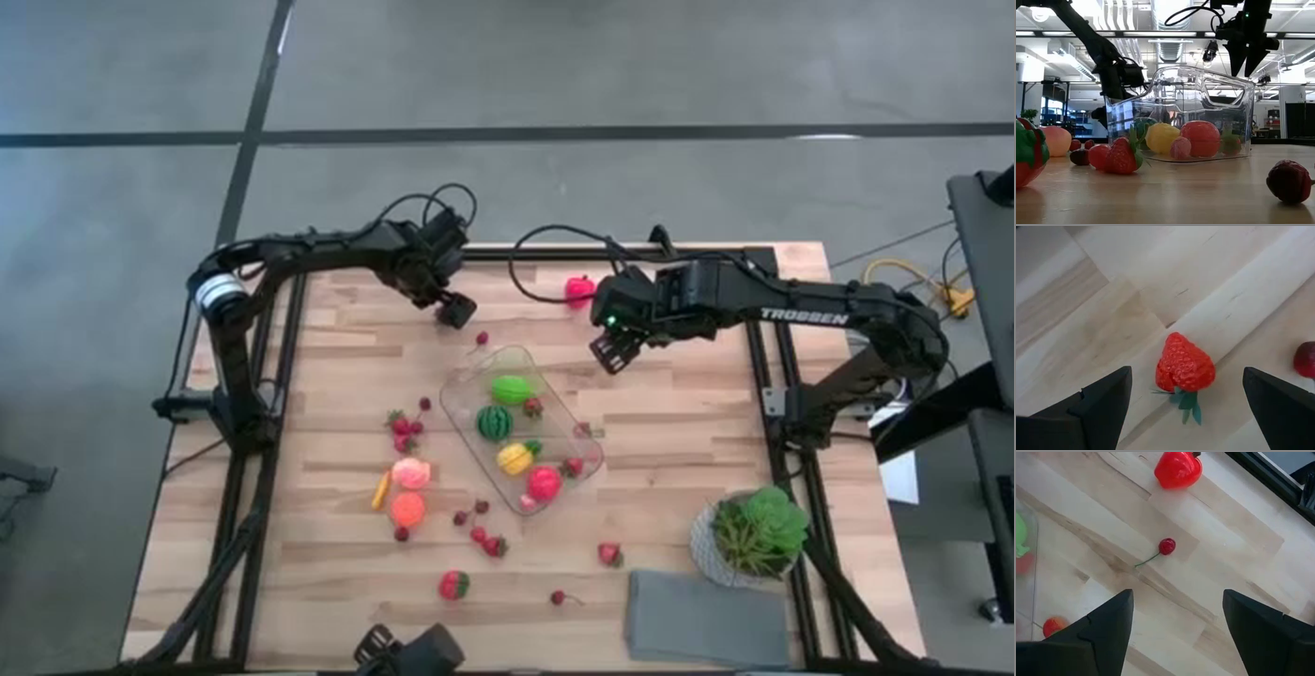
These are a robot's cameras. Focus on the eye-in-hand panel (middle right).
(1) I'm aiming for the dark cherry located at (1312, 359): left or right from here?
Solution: right
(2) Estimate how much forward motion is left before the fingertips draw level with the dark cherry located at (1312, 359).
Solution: 2.0 centimetres
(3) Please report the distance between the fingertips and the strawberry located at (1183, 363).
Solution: 0.8 centimetres
